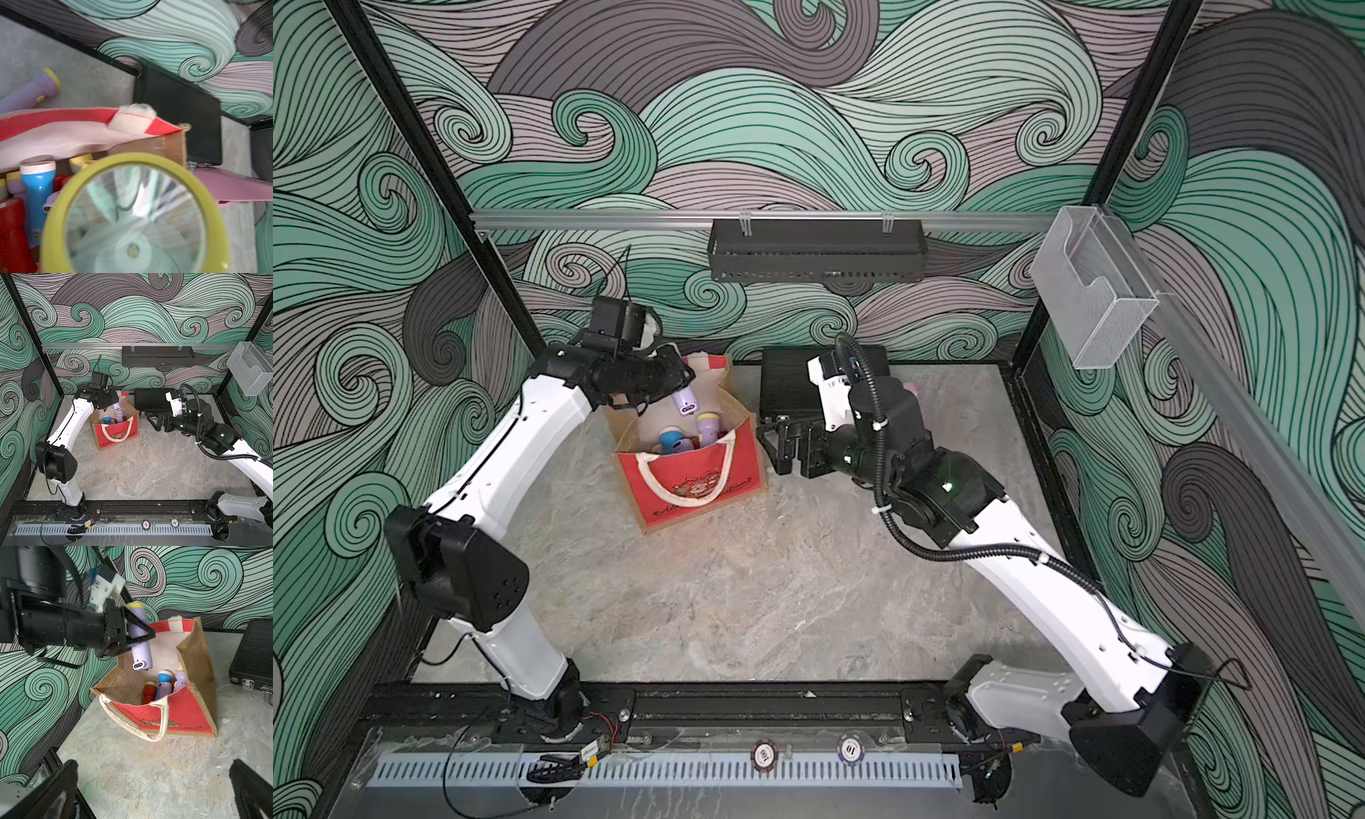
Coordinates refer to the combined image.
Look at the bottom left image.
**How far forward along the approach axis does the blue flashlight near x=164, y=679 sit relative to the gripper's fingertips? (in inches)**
16 inches

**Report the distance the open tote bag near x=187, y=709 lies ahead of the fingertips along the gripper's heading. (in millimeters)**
193 millimeters

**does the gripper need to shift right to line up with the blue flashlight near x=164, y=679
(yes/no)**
yes

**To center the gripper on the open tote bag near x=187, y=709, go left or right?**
right

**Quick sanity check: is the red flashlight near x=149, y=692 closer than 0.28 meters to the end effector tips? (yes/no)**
no

